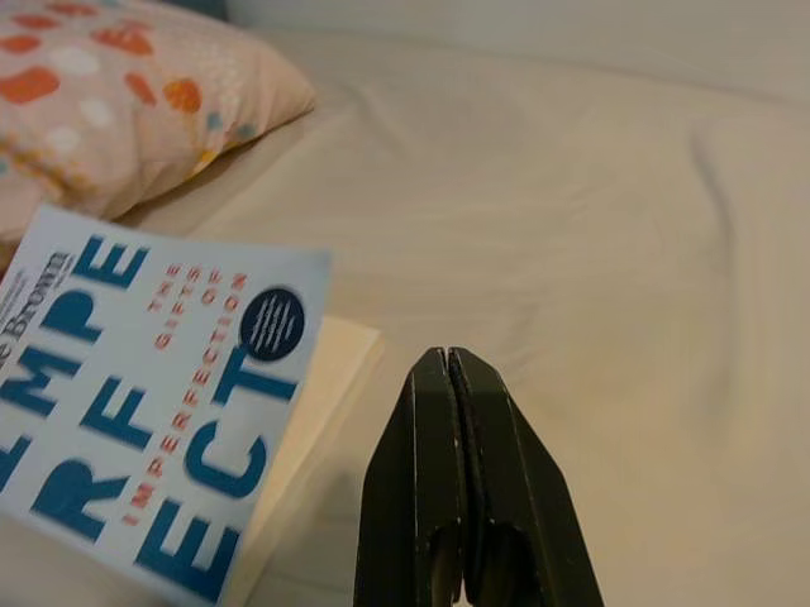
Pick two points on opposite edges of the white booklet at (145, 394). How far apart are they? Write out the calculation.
True span: about 15.2 cm
Edges: (117, 569), (171, 239)
Span in the image = sqrt((171 - 117)^2 + (569 - 239)^2) = 334 px
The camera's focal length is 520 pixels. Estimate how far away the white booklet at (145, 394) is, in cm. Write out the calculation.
Distance from the camera = focal length * true span / span in the image = 520 * 15.2 / 334 = 23.7 cm
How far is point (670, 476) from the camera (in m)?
0.219
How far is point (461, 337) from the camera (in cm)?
29.2
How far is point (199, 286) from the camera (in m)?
0.248
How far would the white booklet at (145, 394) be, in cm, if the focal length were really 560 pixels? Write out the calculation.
Distance from the camera = focal length * true span / span in the image = 560 * 15.2 / 334 = 25.5 cm
